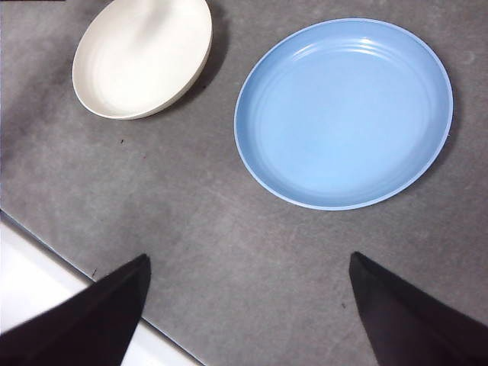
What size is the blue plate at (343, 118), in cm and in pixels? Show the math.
Real span ≈ 19.8 cm
Opposite edges: (235, 113), (451, 113)
Apparent span = 451 - 235 = 216 px
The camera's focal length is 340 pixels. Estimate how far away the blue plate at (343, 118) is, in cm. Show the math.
Distance from the camera = focal length · real span / apparent span = 340 · 19.8 / 216 = 31.2 cm
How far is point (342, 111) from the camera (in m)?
0.35
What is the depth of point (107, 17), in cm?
47.0
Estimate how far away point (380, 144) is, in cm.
32.4
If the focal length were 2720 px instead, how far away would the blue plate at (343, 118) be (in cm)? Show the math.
Distance from the camera = focal length · real span / apparent span = 2720 · 19.8 / 216 = 249.3 cm
